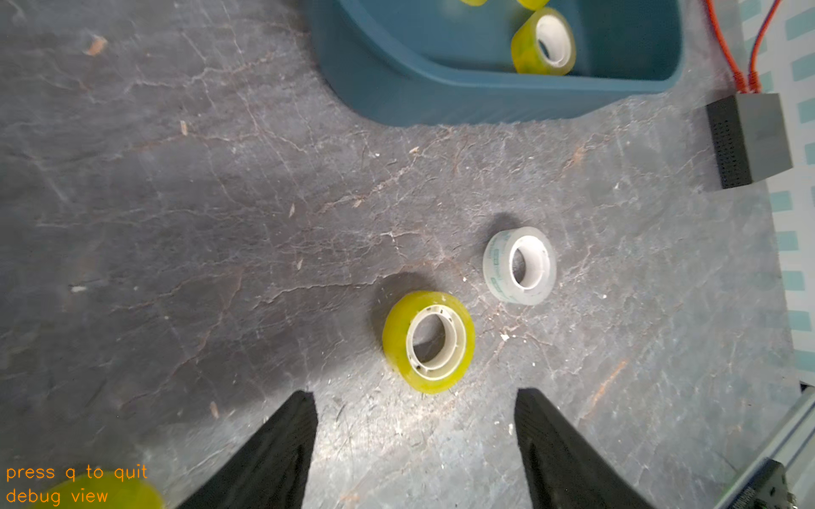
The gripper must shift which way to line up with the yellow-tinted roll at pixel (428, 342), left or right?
right
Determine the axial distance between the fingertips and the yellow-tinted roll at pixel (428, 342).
6.4 cm
